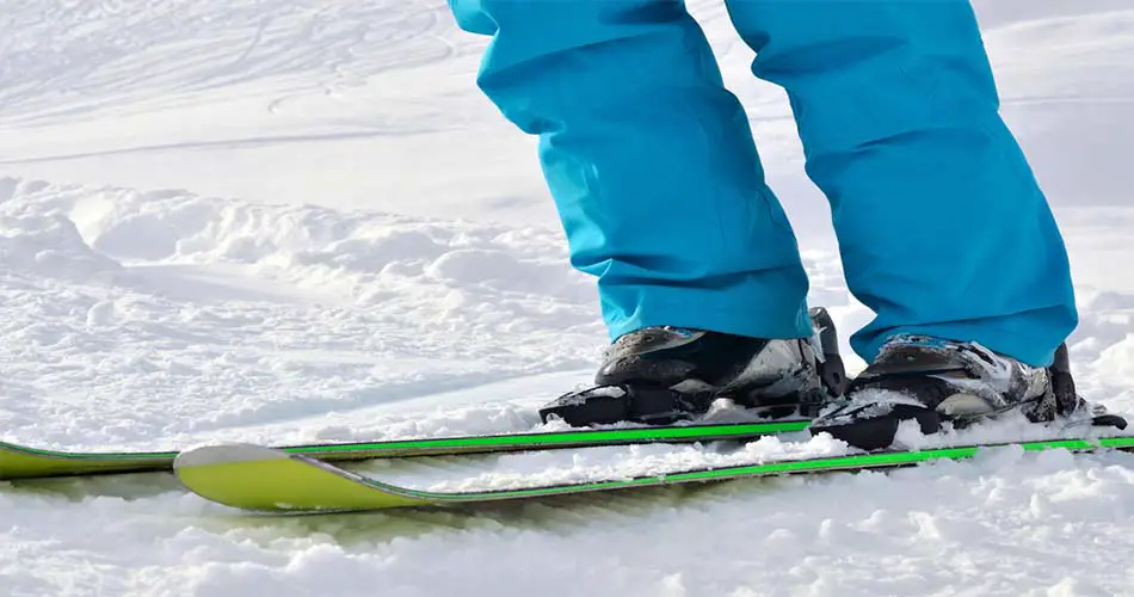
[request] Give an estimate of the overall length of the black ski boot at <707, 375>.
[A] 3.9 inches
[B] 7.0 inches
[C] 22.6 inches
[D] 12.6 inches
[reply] [D] 12.6 inches
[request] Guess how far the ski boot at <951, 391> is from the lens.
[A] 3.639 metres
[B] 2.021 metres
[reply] [B] 2.021 metres
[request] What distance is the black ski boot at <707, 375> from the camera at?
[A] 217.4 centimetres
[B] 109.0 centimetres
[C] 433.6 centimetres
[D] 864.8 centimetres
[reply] [A] 217.4 centimetres
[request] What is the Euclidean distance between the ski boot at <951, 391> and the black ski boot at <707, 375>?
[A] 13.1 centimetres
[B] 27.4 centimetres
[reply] [B] 27.4 centimetres
